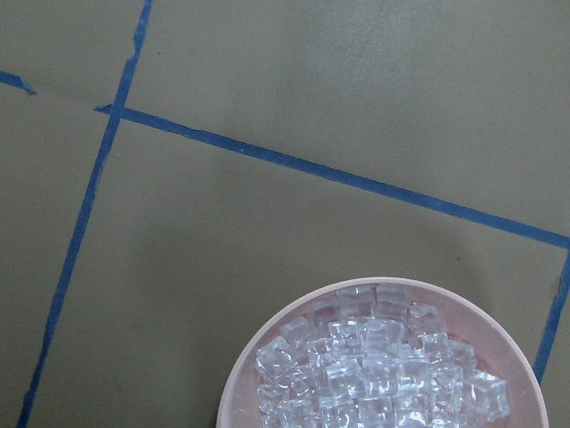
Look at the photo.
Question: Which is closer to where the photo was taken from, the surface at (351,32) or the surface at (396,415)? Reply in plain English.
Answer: Of the two, the surface at (351,32) and the surface at (396,415), the one nearest the camera is the surface at (396,415).

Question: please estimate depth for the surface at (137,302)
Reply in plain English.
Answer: As far as I can tell, the surface at (137,302) is 35.5 cm from the camera.

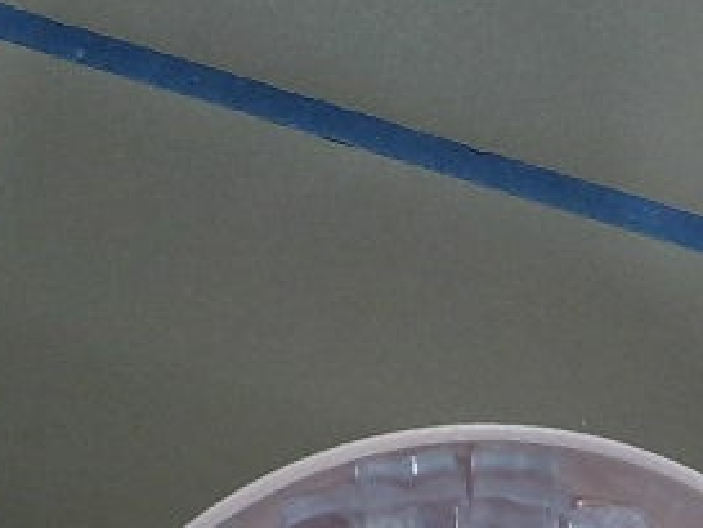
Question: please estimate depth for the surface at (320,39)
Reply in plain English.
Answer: As far as I can tell, the surface at (320,39) is 34.5 cm from the camera.

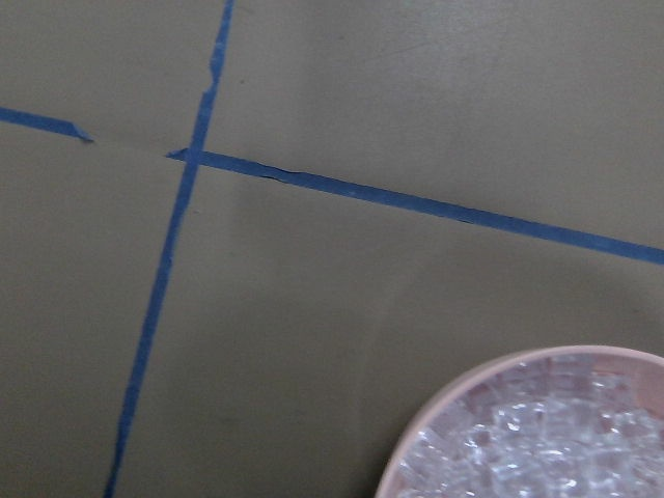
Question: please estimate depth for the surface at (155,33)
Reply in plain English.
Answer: As far as I can tell, the surface at (155,33) is 34.0 cm from the camera.

